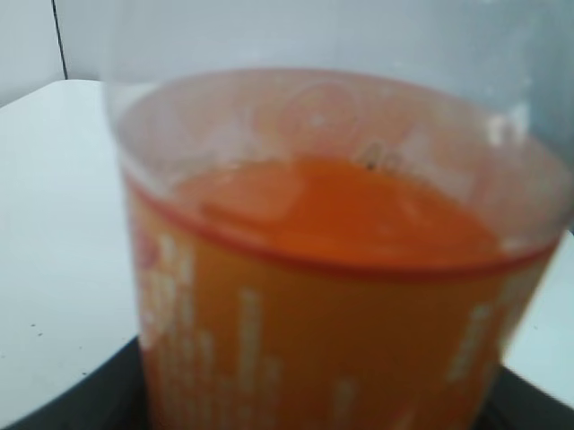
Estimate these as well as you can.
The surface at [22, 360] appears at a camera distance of 206 millimetres.
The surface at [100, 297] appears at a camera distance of 246 millimetres.
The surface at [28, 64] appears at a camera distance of 601 millimetres.
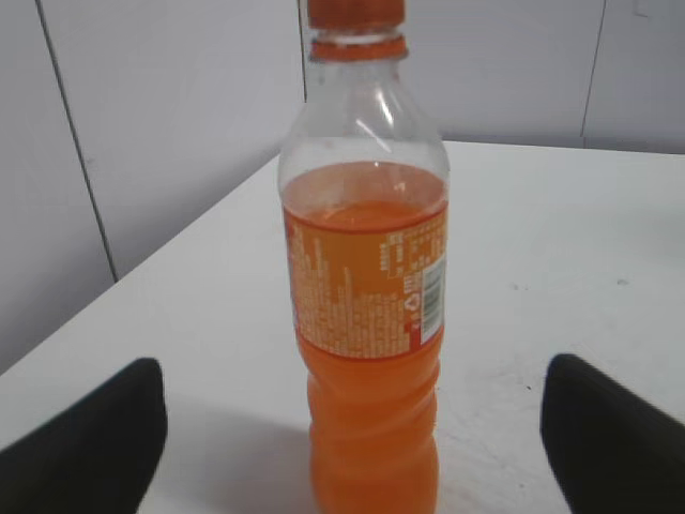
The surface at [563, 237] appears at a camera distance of 492 millimetres.
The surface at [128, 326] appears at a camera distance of 374 millimetres.
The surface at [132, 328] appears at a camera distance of 373 millimetres.
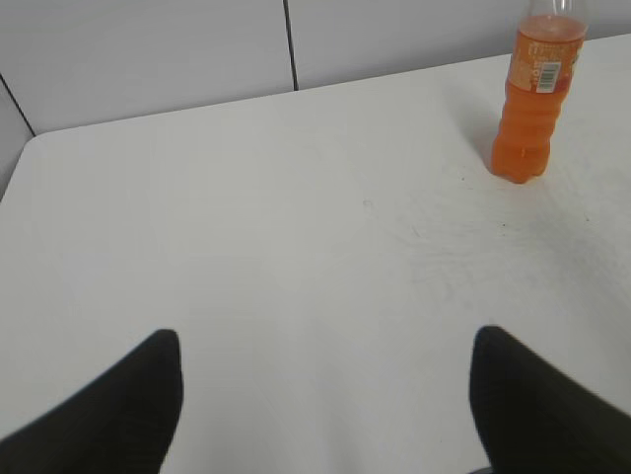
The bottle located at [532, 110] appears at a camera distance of 497 millimetres.
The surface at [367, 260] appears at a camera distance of 476 millimetres.
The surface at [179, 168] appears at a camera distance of 610 millimetres.
